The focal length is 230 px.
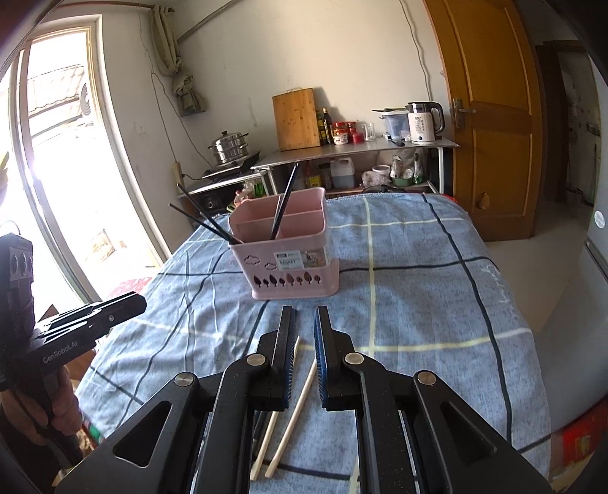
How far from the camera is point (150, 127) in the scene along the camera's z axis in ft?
3.868

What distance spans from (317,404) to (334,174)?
1.529 metres

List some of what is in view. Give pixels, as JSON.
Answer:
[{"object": "window", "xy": [57, 152]}]

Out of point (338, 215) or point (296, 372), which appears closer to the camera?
point (296, 372)

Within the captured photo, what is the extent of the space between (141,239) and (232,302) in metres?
1.488

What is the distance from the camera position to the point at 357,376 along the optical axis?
0.071m

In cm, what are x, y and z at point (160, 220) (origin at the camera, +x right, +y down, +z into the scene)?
(-96.8, -23.4, 137.4)

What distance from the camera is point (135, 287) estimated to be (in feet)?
6.186

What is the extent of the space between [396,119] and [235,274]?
4.313 ft

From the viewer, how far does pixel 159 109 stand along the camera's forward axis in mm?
1210

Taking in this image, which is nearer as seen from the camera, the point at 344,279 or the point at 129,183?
the point at 344,279

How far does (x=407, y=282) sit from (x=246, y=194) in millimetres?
1322

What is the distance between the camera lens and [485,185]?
1108mm

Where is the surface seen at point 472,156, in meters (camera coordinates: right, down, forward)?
(1.019, -0.593, 1.036)

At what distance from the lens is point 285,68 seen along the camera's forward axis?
1.270 meters

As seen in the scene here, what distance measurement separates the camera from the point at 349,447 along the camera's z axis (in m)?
0.169

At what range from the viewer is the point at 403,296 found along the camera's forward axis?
0.306 metres
